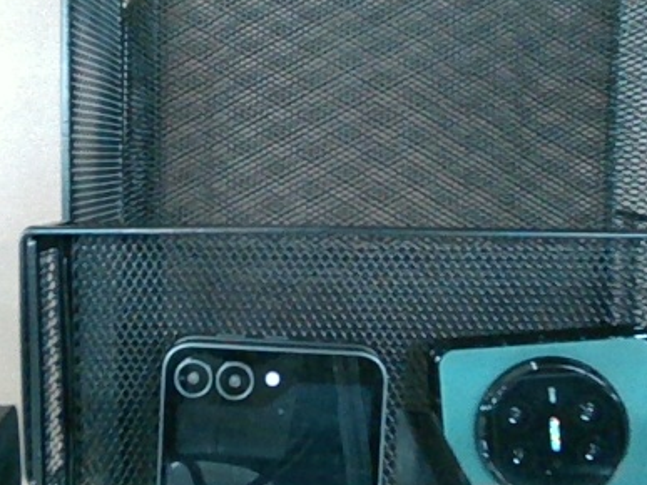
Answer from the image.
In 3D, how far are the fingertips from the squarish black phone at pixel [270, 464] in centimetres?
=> 5.7 centimeters
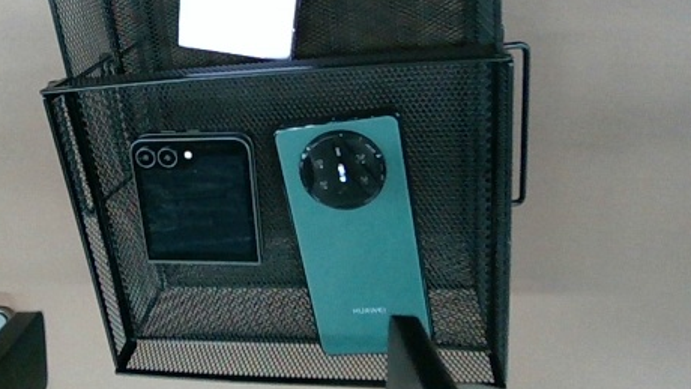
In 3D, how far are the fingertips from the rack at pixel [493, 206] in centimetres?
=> 21.9 centimeters
